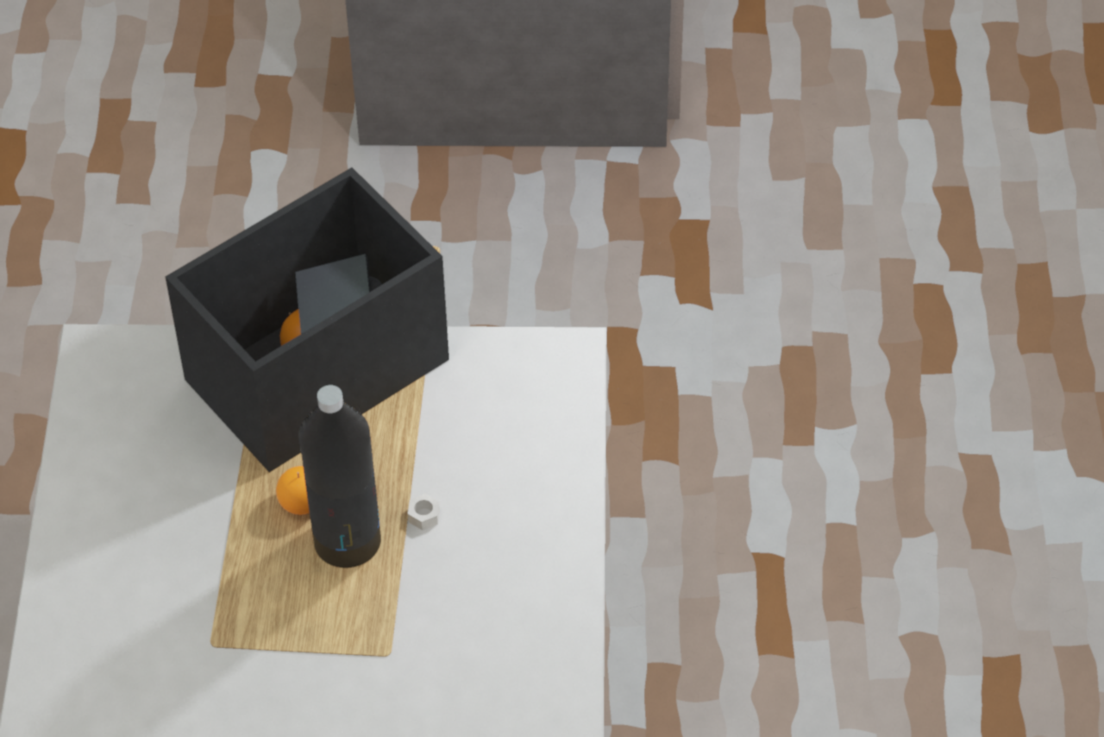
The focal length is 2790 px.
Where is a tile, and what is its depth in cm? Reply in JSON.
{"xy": [330, 289], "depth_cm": 371.2}
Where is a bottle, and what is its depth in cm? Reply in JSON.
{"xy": [340, 481], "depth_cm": 344.8}
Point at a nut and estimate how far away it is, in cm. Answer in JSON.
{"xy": [423, 504], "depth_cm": 364.9}
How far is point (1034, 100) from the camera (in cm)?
507.6
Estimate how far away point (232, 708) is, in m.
3.476
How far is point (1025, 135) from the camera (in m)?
5.023
